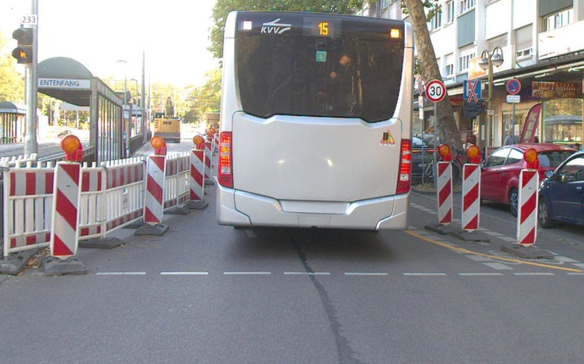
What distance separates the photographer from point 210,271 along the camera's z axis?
933cm

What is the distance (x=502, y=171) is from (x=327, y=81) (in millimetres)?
8245

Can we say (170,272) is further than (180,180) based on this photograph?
No

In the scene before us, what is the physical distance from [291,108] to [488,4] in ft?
91.0

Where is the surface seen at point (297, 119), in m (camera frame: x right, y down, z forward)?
(0.06, -0.74, 9.72)

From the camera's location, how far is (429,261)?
10.2m

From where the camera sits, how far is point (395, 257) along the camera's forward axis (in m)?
10.3

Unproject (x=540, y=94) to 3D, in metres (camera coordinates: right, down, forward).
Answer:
(8.13, -2.74, 25.11)

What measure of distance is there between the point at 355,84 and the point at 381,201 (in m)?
1.44

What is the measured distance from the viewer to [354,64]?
9.73m

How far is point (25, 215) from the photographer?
11349 mm

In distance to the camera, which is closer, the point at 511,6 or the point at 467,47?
the point at 511,6

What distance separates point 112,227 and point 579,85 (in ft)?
61.1

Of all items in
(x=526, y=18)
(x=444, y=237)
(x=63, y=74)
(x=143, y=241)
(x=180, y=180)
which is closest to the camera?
(x=143, y=241)

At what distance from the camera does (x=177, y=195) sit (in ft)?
50.2

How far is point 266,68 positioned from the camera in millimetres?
9722

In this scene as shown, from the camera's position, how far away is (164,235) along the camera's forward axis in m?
12.4

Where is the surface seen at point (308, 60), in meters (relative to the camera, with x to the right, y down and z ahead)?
(0.20, -1.44, 9.72)

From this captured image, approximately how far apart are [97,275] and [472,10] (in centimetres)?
3094

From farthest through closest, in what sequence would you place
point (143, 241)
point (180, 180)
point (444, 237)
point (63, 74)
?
point (63, 74)
point (180, 180)
point (444, 237)
point (143, 241)

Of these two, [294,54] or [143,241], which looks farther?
[143,241]

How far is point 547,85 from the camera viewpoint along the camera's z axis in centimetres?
2513

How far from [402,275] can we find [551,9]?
69.5 ft
